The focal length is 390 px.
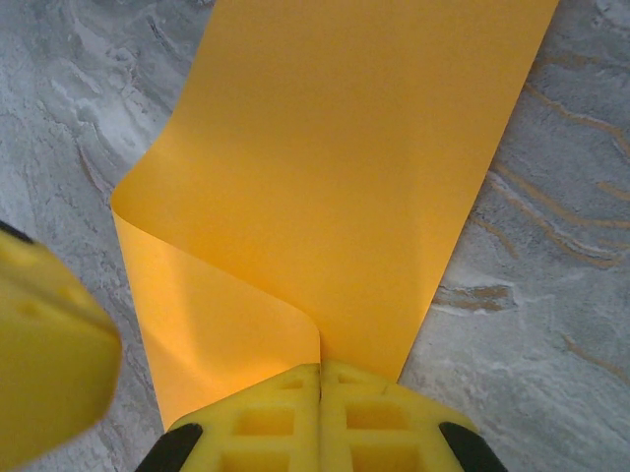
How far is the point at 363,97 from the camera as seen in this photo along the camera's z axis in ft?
0.319

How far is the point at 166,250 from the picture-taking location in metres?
0.120

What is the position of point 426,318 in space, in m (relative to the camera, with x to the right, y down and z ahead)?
(0.025, 0.019, 0.088)

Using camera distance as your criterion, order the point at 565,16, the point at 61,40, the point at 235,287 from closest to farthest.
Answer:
the point at 565,16 → the point at 235,287 → the point at 61,40

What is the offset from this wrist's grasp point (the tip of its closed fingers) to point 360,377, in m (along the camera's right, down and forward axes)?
(0.008, -0.005, -0.012)

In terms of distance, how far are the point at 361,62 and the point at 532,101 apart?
4.2cm

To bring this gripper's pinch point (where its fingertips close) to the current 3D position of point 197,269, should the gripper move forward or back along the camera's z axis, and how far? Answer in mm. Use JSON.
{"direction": "forward", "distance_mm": 21}

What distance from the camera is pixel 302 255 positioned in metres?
0.101

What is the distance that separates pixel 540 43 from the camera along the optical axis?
8.3 centimetres

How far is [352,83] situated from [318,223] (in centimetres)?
3.7

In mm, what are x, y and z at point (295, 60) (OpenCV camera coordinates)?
(-6, -49, 107)

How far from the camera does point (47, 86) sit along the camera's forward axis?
6.31 inches

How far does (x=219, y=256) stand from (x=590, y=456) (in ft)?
0.317

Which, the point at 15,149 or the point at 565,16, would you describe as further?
the point at 15,149

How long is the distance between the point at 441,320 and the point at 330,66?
0.071 metres

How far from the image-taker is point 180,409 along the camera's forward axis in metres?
0.113

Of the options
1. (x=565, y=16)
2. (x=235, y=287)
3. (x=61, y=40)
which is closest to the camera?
(x=565, y=16)

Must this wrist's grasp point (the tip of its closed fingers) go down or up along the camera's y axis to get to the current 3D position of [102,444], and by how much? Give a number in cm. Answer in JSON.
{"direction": "down", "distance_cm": 3.5}

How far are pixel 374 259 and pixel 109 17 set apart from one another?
14.1 cm

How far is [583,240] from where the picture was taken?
76 mm

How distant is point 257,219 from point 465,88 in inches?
2.43

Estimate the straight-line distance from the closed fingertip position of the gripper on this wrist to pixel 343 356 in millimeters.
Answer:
8

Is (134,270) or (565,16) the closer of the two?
(565,16)

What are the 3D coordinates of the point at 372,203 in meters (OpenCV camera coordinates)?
(0.014, -0.008, 0.094)

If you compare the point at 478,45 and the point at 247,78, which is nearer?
the point at 478,45

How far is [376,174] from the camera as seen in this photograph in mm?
94

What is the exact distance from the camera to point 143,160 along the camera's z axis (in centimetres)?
13.0
